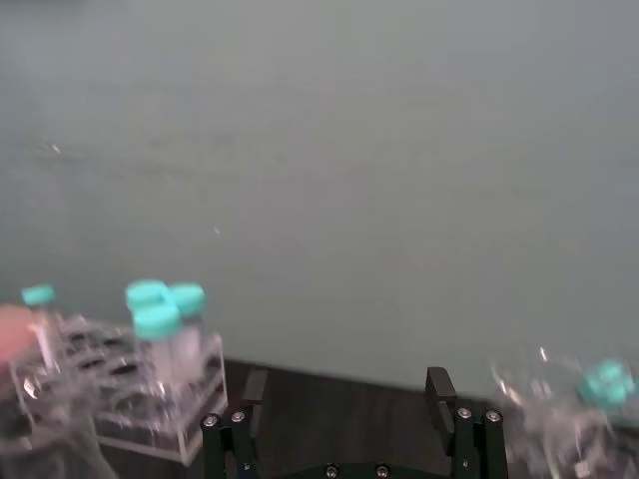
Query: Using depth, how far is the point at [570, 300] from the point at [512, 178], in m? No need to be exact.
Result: 0.23 m or so.
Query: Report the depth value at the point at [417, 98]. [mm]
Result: The camera is 575 mm from the point at [417, 98].
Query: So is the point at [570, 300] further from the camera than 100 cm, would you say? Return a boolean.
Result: False
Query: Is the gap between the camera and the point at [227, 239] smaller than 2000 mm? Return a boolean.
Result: True
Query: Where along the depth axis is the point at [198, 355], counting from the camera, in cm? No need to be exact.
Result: Its depth is about 34 cm.
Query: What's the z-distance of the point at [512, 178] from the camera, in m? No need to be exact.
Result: Roughly 0.58 m from the viewpoint.
